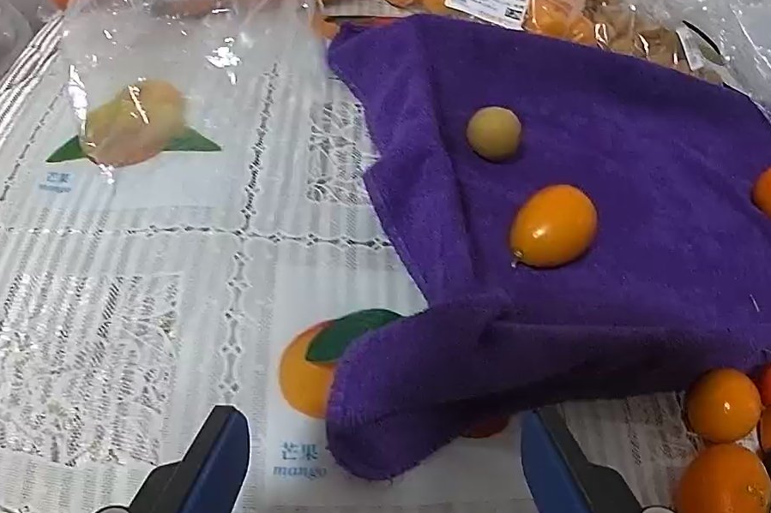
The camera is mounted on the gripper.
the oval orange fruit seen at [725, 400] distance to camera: 17.4 cm
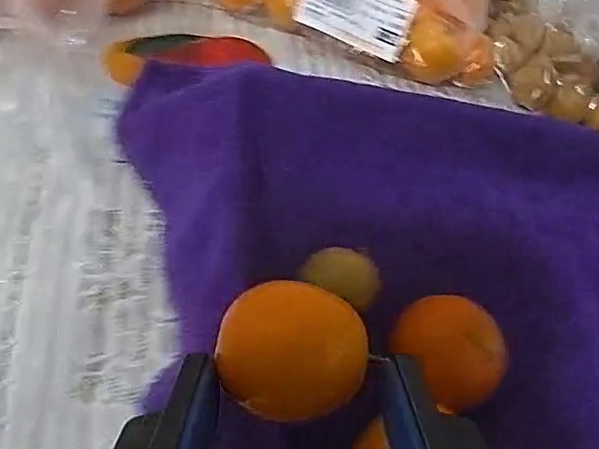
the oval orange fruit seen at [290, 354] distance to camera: 10.8 cm
